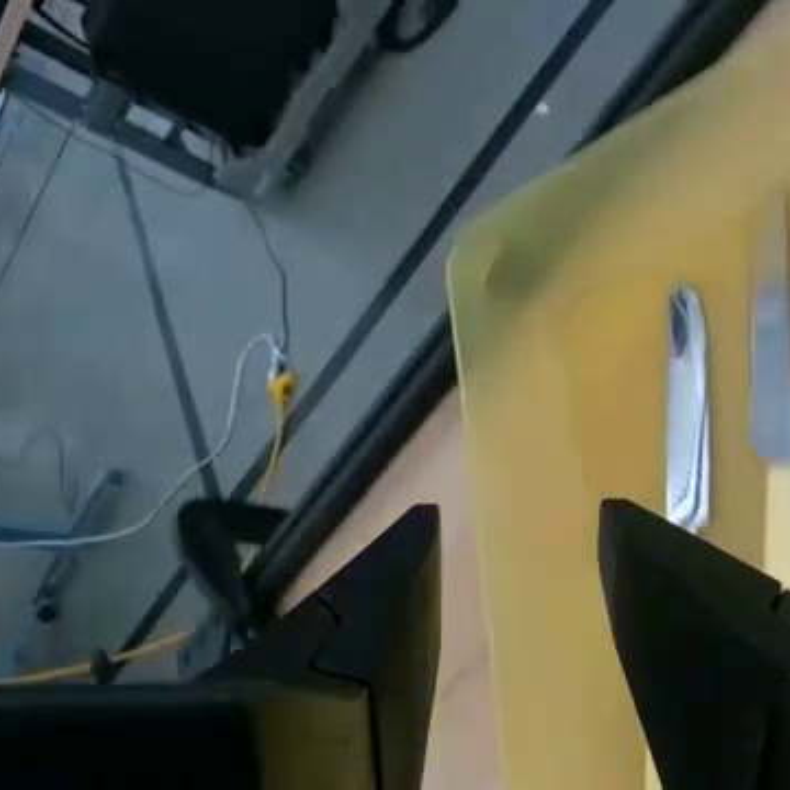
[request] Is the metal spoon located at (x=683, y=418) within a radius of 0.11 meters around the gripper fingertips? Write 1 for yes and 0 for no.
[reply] 0
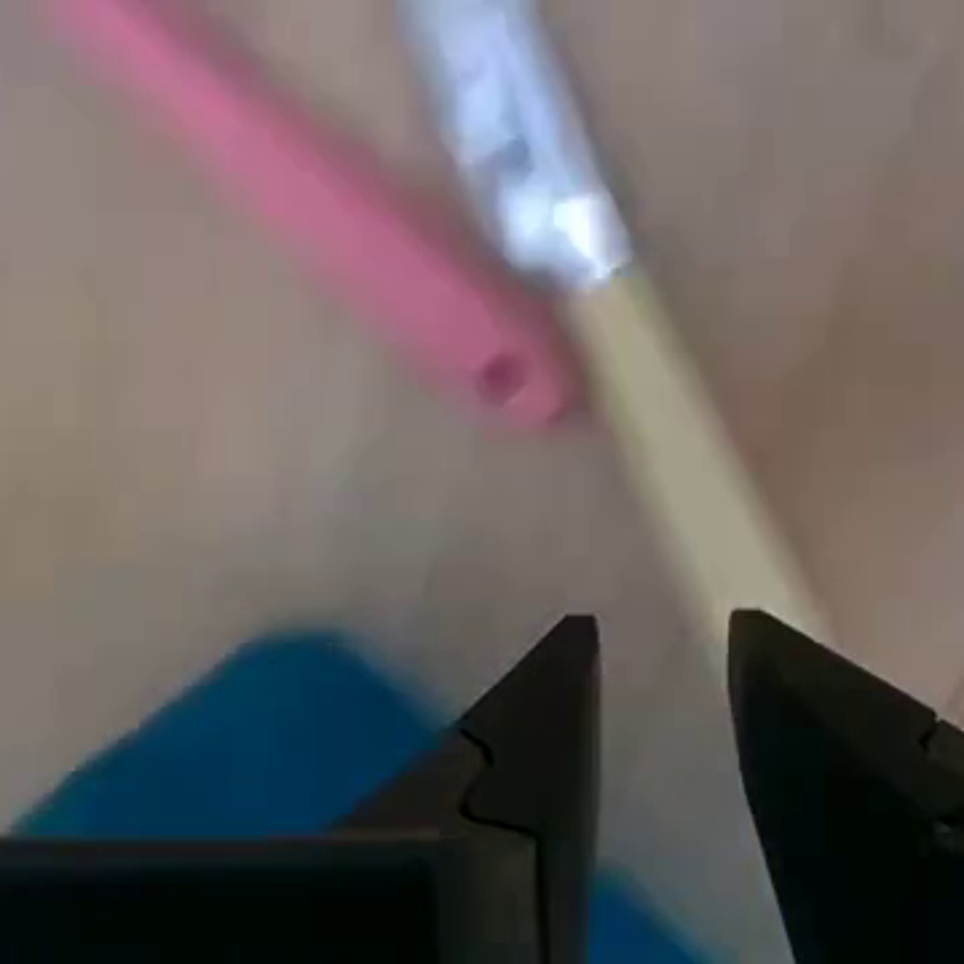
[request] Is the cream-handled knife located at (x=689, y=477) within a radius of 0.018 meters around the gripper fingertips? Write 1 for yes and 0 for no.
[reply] 0
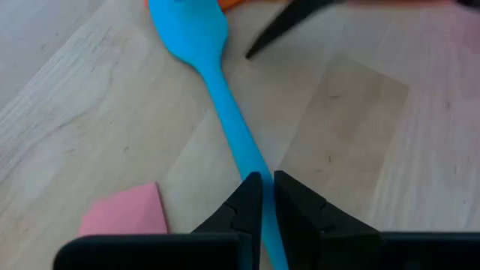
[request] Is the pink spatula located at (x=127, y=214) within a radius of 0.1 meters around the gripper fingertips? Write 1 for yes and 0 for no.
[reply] 1
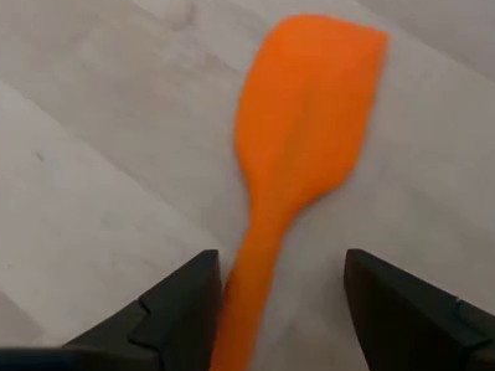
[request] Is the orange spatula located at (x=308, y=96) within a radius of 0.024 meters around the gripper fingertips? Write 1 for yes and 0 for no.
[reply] 0
